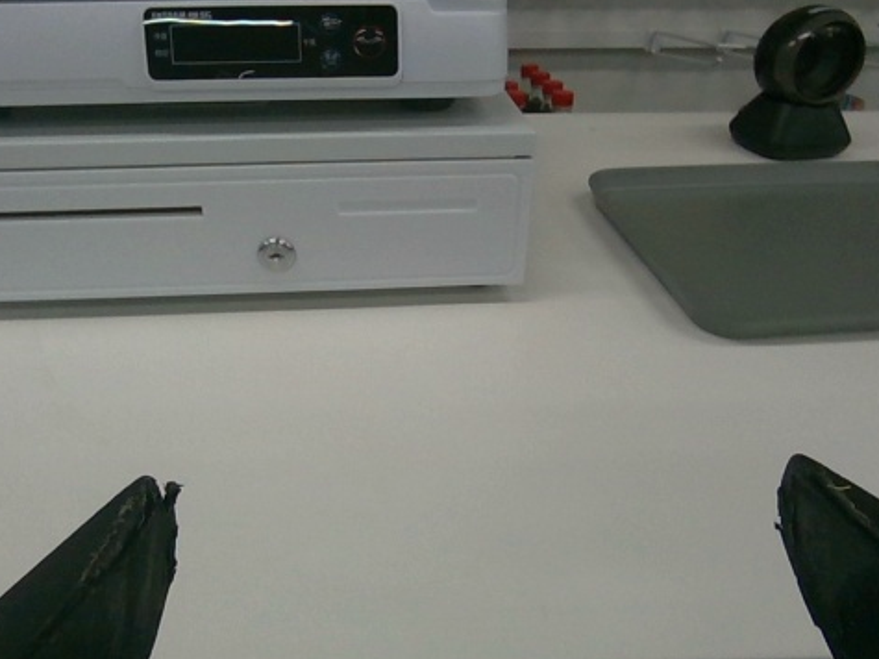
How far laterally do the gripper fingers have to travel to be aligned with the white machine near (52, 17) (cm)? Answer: Left by 19.0 centimeters
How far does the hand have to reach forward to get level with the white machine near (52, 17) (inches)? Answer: 13.8 inches
